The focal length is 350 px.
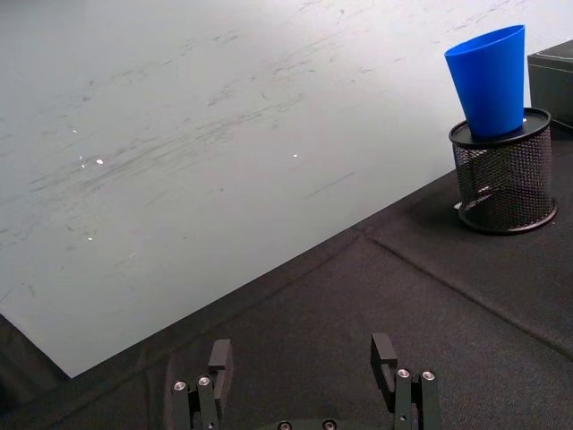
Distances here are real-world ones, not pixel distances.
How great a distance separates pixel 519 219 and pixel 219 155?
0.492 m

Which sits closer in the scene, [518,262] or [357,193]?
[518,262]

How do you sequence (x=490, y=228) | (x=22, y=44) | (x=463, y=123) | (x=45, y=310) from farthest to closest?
(x=45, y=310)
(x=22, y=44)
(x=463, y=123)
(x=490, y=228)

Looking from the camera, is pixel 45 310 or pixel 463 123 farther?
pixel 45 310

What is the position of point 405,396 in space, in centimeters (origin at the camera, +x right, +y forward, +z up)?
(4.6, 13.7, -7.3)

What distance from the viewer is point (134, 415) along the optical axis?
1.057 ft

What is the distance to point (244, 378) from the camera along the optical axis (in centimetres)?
31.2

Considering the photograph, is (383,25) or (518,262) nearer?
(518,262)

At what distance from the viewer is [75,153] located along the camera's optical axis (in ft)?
1.933

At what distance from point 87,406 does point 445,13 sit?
0.869 meters

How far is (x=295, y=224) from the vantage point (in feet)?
2.489

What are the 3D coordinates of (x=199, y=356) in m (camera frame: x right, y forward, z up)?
(-0.091, 0.360, -0.150)

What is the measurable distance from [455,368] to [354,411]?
77 millimetres

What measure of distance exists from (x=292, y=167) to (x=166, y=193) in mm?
248

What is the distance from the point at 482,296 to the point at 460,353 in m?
0.061

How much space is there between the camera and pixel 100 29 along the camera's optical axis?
0.546 m

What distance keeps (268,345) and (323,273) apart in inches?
4.19

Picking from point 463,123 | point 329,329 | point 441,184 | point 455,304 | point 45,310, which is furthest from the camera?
point 45,310

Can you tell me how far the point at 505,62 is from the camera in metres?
0.290

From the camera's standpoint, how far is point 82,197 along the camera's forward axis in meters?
0.614

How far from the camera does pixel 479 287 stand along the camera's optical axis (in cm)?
30.2

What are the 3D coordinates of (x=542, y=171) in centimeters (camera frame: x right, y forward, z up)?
(23.4, 32.1, 3.5)

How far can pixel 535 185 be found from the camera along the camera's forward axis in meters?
0.324
